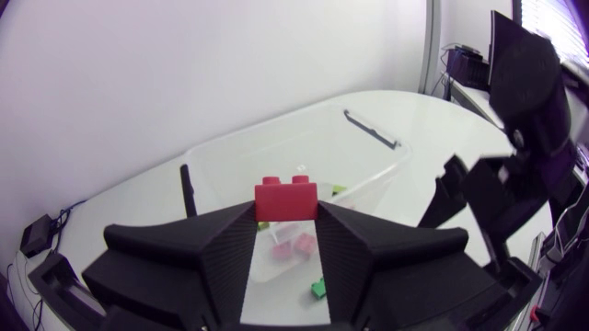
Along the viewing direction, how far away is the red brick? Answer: The depth is 10.4 cm.
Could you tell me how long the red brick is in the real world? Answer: My estimate is 3.2 cm.
